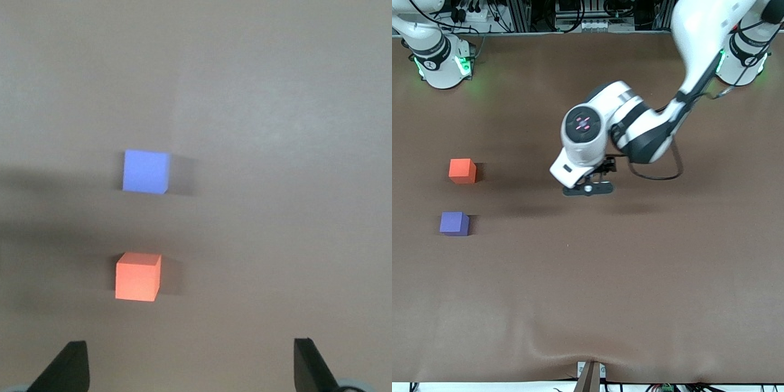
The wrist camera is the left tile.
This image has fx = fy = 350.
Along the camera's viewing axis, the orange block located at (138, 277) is 21.7 inches out.
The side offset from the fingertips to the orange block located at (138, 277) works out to 4.1 inches to the left.
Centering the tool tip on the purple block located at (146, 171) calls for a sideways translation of 3.4 inches to the left.
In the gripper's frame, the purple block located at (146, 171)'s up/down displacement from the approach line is 3.4 inches up.
